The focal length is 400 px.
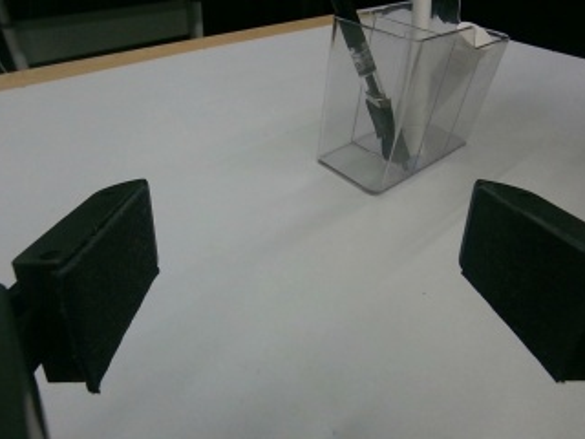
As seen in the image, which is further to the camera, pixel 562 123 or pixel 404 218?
pixel 562 123

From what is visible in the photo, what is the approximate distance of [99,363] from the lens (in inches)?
2.84

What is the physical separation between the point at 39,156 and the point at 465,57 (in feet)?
0.978

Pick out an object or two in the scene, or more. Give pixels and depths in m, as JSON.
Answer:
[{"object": "holder", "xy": [445, 94], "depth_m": 0.254}]

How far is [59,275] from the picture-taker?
2.43 inches

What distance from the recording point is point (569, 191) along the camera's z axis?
294 millimetres

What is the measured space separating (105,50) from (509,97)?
63.51 inches

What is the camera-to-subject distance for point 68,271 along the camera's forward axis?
6.3 centimetres

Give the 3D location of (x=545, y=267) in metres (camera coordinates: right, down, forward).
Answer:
(0.050, 0.010, 0.080)

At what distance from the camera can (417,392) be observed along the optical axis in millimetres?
167

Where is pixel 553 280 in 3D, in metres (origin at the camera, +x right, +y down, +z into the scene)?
(0.050, 0.012, 0.078)

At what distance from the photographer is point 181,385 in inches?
6.38

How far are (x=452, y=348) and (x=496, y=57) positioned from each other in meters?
0.208

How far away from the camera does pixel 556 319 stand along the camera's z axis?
0.078m

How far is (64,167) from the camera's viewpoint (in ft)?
0.894

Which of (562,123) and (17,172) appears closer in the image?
(17,172)

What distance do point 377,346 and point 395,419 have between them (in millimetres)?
33

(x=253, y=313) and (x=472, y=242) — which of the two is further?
(x=253, y=313)
